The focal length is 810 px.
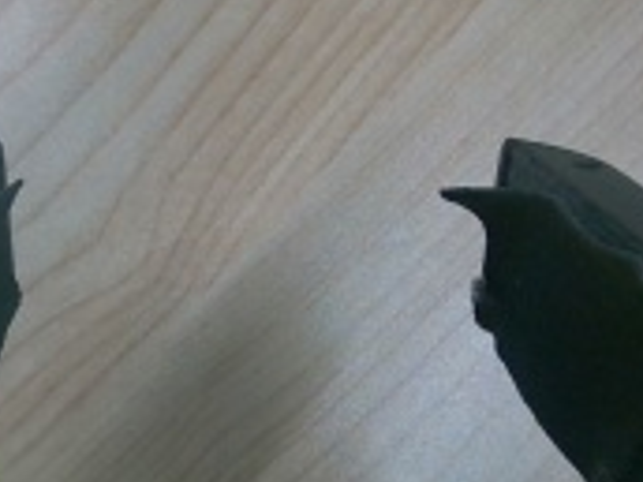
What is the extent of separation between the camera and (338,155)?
0.148 metres

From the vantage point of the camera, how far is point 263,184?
0.143 m

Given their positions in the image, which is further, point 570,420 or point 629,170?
point 629,170

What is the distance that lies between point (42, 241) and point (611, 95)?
110 millimetres

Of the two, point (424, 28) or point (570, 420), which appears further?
point (424, 28)

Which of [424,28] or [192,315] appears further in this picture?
[424,28]

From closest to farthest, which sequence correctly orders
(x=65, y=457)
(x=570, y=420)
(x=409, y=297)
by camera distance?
1. (x=570, y=420)
2. (x=65, y=457)
3. (x=409, y=297)

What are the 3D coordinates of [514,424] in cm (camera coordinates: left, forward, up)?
(-3.2, 14.4, -3.1)

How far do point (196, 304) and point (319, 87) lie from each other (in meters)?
0.046

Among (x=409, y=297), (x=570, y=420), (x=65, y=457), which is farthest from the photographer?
(x=409, y=297)

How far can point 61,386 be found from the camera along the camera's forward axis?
0.127 meters

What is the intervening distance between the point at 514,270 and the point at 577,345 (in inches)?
0.58

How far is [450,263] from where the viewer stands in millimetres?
148

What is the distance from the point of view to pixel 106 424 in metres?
0.127

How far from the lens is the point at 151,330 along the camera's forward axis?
0.132 m

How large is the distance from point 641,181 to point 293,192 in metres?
0.066

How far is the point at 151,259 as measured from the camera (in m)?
0.135

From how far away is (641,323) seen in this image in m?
0.083

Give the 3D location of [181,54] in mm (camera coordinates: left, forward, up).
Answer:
(26, 145, 34)

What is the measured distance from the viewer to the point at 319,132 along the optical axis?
14.8 centimetres

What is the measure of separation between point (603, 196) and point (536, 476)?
6.6 centimetres

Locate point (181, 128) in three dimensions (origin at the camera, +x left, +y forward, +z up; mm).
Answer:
(25, 142, 20)

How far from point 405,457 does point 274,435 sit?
22 millimetres
